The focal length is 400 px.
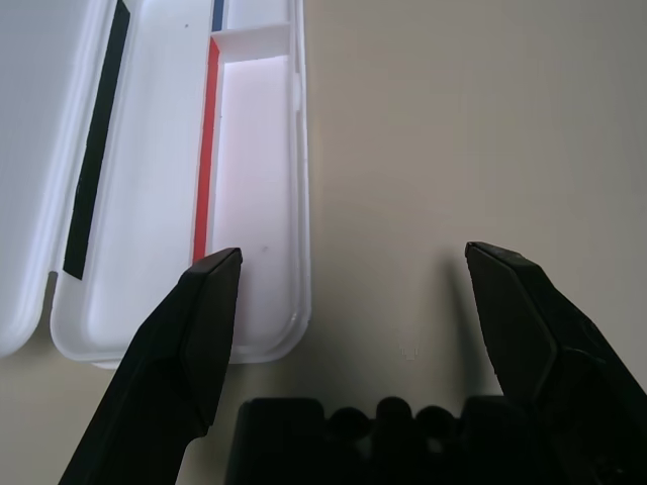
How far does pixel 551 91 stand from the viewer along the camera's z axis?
0.16 m

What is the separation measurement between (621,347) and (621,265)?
0.089 ft

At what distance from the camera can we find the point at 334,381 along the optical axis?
0.13 meters

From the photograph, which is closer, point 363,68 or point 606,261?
point 606,261

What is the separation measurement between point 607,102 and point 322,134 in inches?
4.36

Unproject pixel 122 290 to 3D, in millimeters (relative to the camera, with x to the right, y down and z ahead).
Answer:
(-72, 17, 142)

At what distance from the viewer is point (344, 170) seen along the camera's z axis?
15.1 cm

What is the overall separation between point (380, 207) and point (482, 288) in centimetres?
4.9

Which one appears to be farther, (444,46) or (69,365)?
(444,46)

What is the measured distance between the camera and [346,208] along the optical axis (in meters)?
0.15

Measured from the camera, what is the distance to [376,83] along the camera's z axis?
0.541 ft

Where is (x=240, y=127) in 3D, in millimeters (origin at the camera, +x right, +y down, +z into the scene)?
(-34, -47, 161)

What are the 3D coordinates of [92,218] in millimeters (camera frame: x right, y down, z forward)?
(-89, -10, 152)

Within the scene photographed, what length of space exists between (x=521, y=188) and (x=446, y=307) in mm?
53

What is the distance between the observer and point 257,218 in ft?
0.48

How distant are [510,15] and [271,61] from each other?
0.352 feet

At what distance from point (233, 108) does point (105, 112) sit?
5.5cm

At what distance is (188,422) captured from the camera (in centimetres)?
8.6

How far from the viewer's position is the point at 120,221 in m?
0.15

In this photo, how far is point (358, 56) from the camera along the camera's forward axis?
0.17 metres
